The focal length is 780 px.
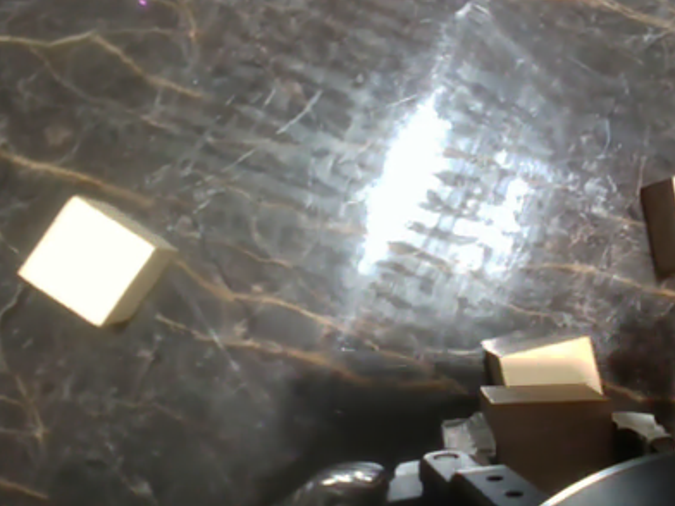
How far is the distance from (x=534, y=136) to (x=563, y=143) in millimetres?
11

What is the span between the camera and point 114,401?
0.277 metres

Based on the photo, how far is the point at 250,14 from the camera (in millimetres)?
280

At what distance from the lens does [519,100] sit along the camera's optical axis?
273 mm

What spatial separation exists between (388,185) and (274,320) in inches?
2.45

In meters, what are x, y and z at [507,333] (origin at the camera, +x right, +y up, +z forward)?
(0.060, -0.028, 0.270)

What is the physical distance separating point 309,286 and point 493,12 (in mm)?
117

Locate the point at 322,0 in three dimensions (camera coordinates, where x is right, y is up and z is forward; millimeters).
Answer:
(-5, 89, 279)

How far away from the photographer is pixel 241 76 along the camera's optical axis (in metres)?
0.279

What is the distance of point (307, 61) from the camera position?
0.278 metres

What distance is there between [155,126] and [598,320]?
0.170m

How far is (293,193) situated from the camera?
10.89 inches

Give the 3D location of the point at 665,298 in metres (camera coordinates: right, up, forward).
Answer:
(0.116, -0.016, 0.268)

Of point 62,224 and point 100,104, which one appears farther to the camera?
point 100,104

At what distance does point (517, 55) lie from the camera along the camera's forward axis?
0.899ft

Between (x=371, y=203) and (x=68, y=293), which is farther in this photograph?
(x=371, y=203)

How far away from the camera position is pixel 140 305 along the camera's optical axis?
0.906 ft

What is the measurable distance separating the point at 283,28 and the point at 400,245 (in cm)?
8.7

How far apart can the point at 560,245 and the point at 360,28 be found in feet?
0.343

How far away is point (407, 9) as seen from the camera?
27.7cm

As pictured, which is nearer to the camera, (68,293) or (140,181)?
(68,293)
